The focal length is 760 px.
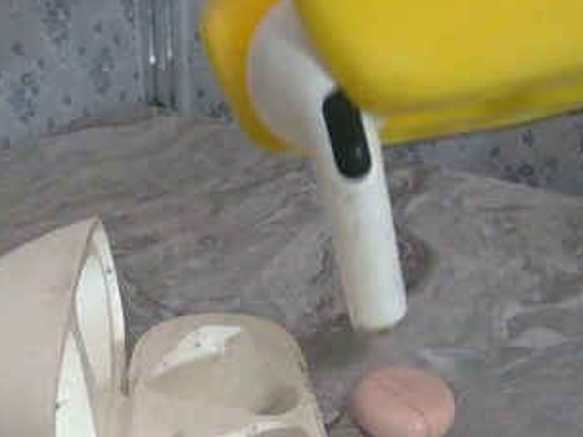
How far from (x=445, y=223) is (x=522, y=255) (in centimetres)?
6.8

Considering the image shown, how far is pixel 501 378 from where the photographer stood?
41.7cm

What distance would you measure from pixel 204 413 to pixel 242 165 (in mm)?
615

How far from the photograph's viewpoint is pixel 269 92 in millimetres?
71

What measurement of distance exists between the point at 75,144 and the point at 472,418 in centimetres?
48.1

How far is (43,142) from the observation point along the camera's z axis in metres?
0.72

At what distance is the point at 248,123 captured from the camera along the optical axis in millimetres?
77

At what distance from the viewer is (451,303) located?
0.49 meters

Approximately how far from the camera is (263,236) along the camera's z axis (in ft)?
1.83

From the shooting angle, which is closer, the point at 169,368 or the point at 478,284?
the point at 169,368

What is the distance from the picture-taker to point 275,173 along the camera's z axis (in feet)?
2.21

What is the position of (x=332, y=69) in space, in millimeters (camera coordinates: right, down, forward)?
(3, -12, 65)

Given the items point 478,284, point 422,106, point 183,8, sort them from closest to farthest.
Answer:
point 422,106, point 478,284, point 183,8

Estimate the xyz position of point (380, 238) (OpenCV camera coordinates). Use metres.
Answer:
(0.008, 0.002, 0.070)

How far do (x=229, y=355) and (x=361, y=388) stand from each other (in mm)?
306

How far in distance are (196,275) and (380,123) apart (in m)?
0.44

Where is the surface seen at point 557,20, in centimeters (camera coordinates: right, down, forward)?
(2.0, -1.5, 6.1)

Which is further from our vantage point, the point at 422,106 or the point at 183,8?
the point at 183,8

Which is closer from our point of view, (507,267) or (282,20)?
(282,20)

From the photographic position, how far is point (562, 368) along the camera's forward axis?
16.93 inches

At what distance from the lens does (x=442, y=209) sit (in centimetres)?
61.7

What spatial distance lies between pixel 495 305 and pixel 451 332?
0.154ft

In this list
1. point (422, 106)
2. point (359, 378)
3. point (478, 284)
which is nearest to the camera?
point (422, 106)
